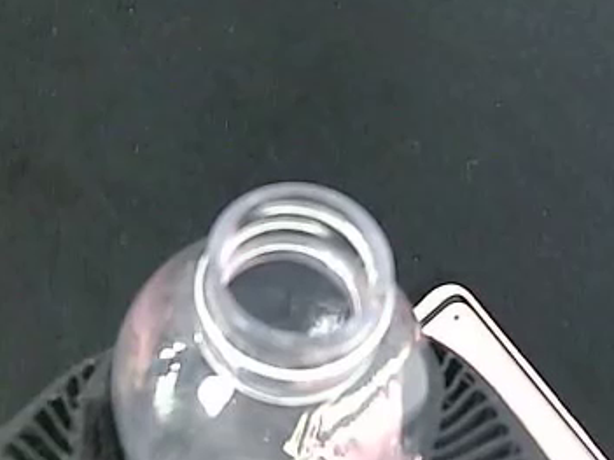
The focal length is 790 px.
the surface at (389, 217) or the surface at (476, 452) nearer to camera
surface at (476, 452)
The surface at (537, 30): more than 0.2 metres from the lens or not?
Yes.
If you stretched a string from the surface at (592, 25) straight to the surface at (464, 278), how long would it be (m)?
0.11
How far away from the viewer does the surface at (81, 250) sit (m)?
0.24
Tell me the distance from the viewpoint to the surface at (464, 278). [m]
0.26
Report the depth value at the surface at (562, 153). [m]
0.28
Tell me the distance between the camera and the surface at (592, 25). [m]
0.30
Distance from the surface at (537, 30) to the surface at (562, 153) (m)?
0.05
